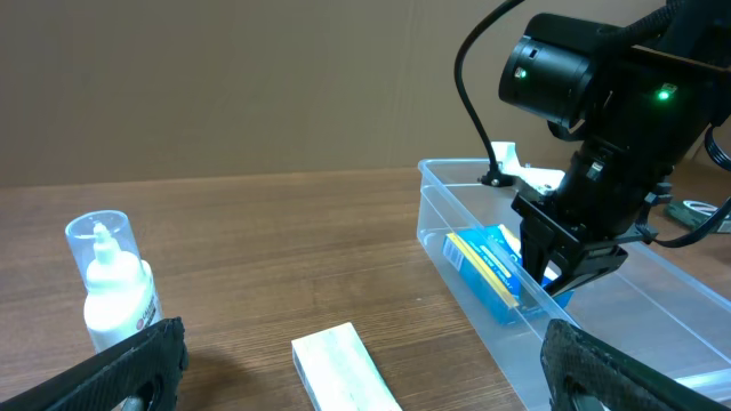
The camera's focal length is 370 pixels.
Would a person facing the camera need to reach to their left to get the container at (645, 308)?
yes
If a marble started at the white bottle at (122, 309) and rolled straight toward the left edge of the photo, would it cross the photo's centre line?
no
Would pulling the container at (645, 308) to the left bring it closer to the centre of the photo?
yes
